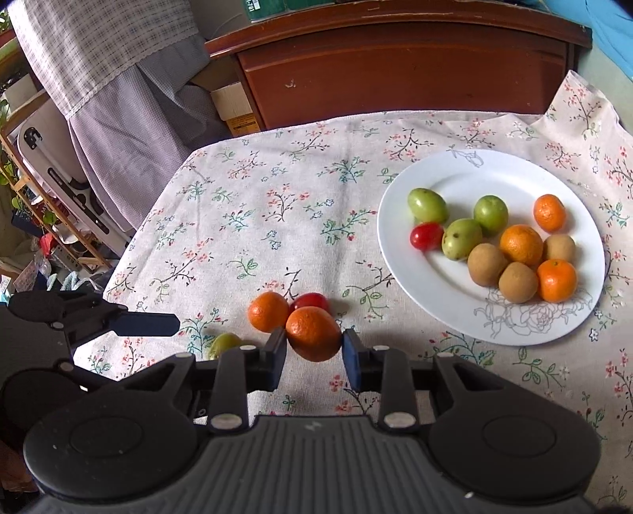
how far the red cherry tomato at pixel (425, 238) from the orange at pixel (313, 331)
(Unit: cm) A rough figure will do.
11

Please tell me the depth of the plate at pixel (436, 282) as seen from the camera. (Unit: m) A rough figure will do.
0.19

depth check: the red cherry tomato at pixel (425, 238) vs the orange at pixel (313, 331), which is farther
red cherry tomato

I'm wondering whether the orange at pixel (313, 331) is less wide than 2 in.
yes

